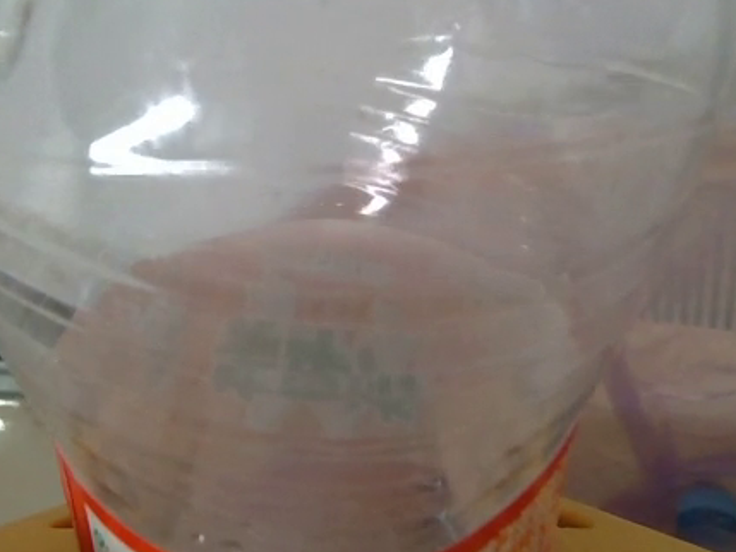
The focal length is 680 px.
Length of the straight line joining the spot at pixel <717, 395> and the spot at pixel <731, 48> in m? Leave out the unit.
0.182
Length of the straight line joining the spot at pixel <735, 314> and the spot at pixel <45, 516> in m? Leave out the unit.
0.242
Length of the straight line joining the spot at pixel <663, 443> and the spot at pixel <699, 412> in m? Leave out the unit.
0.035
